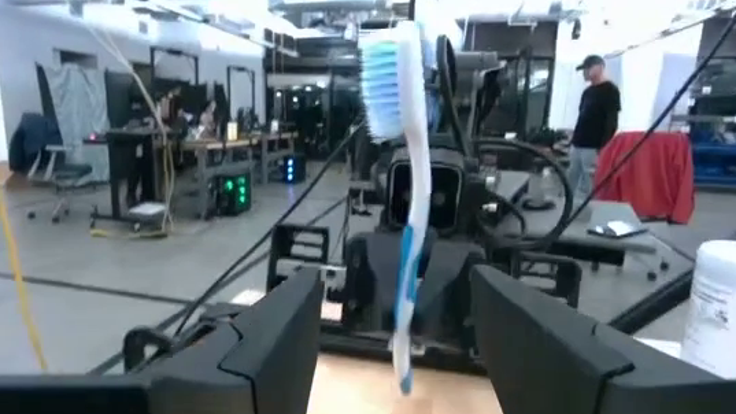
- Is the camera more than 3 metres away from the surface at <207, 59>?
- yes
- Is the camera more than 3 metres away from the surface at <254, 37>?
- yes
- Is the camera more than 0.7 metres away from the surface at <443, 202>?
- no
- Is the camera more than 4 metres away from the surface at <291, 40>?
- yes
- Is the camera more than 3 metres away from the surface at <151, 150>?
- yes
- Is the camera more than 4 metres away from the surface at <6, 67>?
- yes
